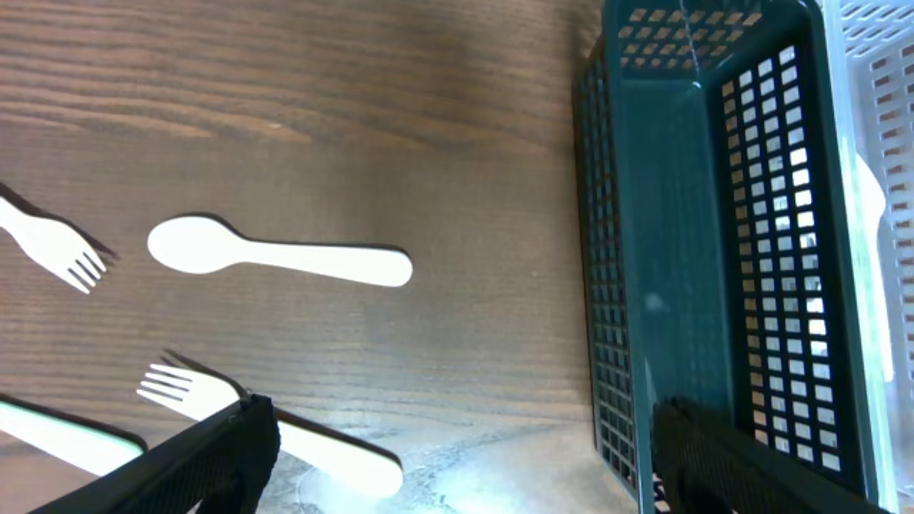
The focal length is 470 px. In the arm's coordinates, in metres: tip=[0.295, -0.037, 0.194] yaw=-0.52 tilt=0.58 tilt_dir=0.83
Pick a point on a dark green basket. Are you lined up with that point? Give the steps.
Dark green basket: pixel (721, 309)
Spot straight below the gripper: (411, 345)
Error right in the image ≈ 0.215 m
Error up in the image ≈ 0.025 m
Image right, in the arm's axes = (cos(yaw), sin(yaw)) = (cos(-0.52), sin(-0.52)) = (0.868, -0.497)
Image up, in the arm's axes = (-sin(yaw), cos(yaw)) = (0.497, 0.868)
Move = error right · image right + error up · image up = 0.215 · (0.868, -0.497) + 0.025 · (0.497, 0.868) = (0.199, -0.085) m
Target = tip + move = (0.295, -0.037) + (0.199, -0.085) = (0.494, -0.122) m
Length of the move = √(0.199² + (-0.085)²) = 0.216 m
Lined up (within 0.02 m)? 0.216 ≥ 0.02, so no
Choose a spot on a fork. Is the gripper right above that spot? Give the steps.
Fork: pixel (52, 243)
Spot straight below the gripper: (411, 345)
Error right in the image ≈ -0.214 m
Error up in the image ≈ 0.058 m
Image right, in the arm's axes = (cos(yaw), sin(yaw)) = (cos(-0.52), sin(-0.52)) = (0.868, -0.497)
Image up, in the arm's axes = (-sin(yaw), cos(yaw)) = (0.497, 0.868)
Move = error right · image right + error up · image up = -0.214 · (0.868, -0.497) + 0.058 · (0.497, 0.868) = (-0.157, 0.157) m
Target = tip + move = (0.295, -0.037) + (-0.157, 0.157) = (0.138, 0.120) m
Length of the move = √((-0.157)² + 0.157²) = 0.222 m
Lined up (within 0.02 m)? 0.222 ≥ 0.02, so no
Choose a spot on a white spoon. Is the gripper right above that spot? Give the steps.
White spoon: pixel (194, 244)
Spot straight below the gripper: (411, 345)
Error right in the image ≈ -0.135 m
Error up in the image ≈ 0.060 m
Image right, in the arm's axes = (cos(yaw), sin(yaw)) = (cos(-0.52), sin(-0.52)) = (0.868, -0.497)
Image up, in the arm's axes = (-sin(yaw), cos(yaw)) = (0.497, 0.868)
Move = error right · image right + error up · image up = -0.135 · (0.868, -0.497) + 0.060 · (0.497, 0.868) = (-0.087, 0.119) m
Target = tip + move = (0.295, -0.037) + (-0.087, 0.119) = (0.208, 0.082) m
Length of the move = √((-0.087)² + 0.119²) = 0.147 m
Lined up (within 0.02 m)? 0.147 ≥ 0.02, so no
